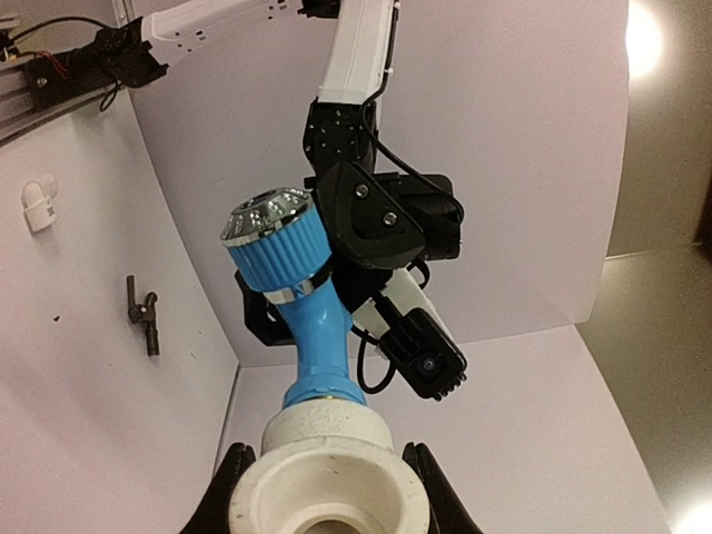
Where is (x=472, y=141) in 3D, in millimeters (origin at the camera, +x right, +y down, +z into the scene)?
(232, -235, 664)

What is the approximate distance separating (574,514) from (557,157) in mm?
713

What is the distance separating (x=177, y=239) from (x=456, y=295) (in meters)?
0.629

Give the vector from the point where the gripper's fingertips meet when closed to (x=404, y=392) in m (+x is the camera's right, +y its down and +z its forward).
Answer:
(0.132, 0.243, 0.778)

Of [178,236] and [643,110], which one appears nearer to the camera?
[178,236]

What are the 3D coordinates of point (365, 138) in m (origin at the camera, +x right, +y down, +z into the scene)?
(0.014, -0.107, 0.305)

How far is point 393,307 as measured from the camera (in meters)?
0.233

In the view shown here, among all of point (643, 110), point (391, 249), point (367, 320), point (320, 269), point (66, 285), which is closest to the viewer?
point (320, 269)

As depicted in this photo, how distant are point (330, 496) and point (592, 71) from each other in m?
0.807

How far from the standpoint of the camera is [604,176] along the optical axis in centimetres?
69.0

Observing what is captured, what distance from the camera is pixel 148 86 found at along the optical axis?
1.917ft

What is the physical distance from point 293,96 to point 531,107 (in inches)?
17.27

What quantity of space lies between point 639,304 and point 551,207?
728 millimetres

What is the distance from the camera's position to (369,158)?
317mm

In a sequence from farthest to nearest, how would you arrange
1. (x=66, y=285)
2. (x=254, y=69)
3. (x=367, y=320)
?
(x=254, y=69) > (x=66, y=285) > (x=367, y=320)

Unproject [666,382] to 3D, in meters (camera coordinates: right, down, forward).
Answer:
(0.939, 0.336, 0.823)

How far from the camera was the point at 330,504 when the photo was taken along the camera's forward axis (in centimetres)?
7.6

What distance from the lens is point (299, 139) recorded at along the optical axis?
66.1cm

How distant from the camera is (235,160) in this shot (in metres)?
0.678

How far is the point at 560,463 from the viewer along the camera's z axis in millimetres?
645

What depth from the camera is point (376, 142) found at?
12.45 inches

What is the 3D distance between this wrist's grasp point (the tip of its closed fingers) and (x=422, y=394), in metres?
0.138

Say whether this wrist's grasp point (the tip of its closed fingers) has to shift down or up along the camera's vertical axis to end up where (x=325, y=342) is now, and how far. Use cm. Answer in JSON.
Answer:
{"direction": "up", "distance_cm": 2.4}

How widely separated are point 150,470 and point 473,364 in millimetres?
749

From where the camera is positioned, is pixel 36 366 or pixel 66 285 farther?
pixel 66 285

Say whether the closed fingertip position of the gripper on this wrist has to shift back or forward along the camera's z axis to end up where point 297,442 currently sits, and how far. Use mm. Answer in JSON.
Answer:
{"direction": "back", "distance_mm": 20}
